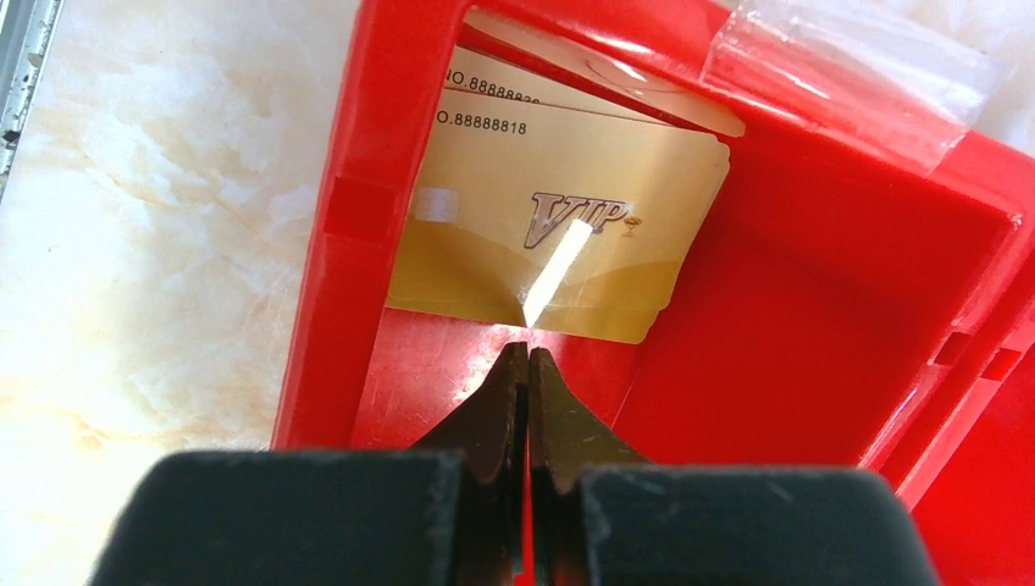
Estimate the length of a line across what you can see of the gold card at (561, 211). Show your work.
Actual size ≈ 6.0 cm
Edges: (542, 326), (578, 111)
Size in pixels = √((578 − 542)² + (326 − 111)²) = 218 px
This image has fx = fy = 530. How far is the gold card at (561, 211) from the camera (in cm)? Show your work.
Distance = focal length × actual size / size in pixels = 530 × 6.0 / 218 = 14.6 cm
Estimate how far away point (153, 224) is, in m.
0.128
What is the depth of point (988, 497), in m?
0.184
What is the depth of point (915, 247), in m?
0.104
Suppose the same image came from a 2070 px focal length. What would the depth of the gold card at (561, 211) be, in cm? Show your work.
Distance = focal length × actual size / size in pixels = 2070 × 6.0 / 218 = 57.0 cm
